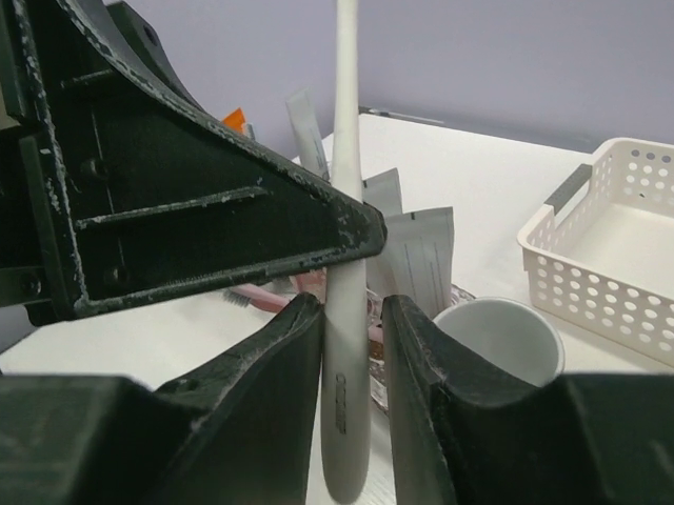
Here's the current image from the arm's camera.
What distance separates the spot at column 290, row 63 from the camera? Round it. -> 31 inches
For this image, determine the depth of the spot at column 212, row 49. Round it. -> 27 inches
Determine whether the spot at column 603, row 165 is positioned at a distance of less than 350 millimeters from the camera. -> nope
